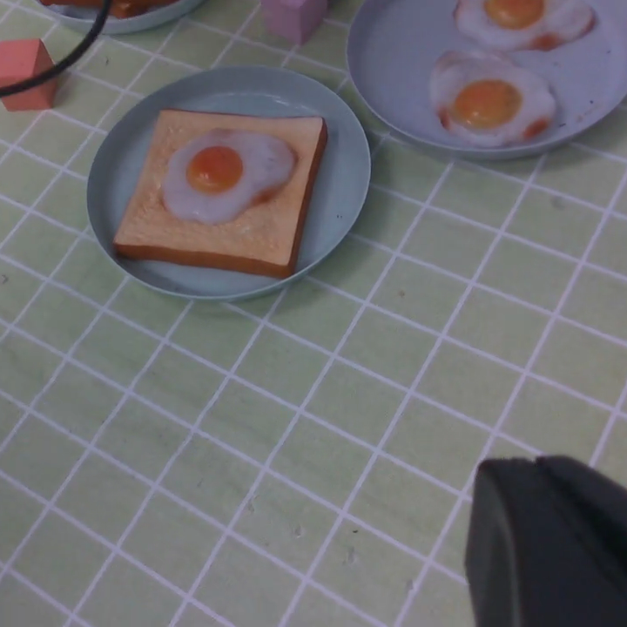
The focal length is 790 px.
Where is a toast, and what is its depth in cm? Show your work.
Position in the image: (249, 245)
Endpoints: (140, 176), (309, 199)
Apparent size = sqrt((309 - 140)^2 + (199 - 176)^2) = 171 px
True size: about 11.4 cm
Distance = focal length * true size / apparent size = 790 * 11.4 / 171 = 52.7 cm
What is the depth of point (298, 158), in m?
0.50
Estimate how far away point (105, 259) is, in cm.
51.9
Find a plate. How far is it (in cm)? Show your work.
Position in the image: (241, 90)
Endpoints: (87, 183), (368, 183)
Apparent size = 368 - 87 = 281 px
True size: about 18.5 cm
Distance = focal length * true size / apparent size = 790 * 18.5 / 281 = 52.0 cm
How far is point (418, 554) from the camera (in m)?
0.40
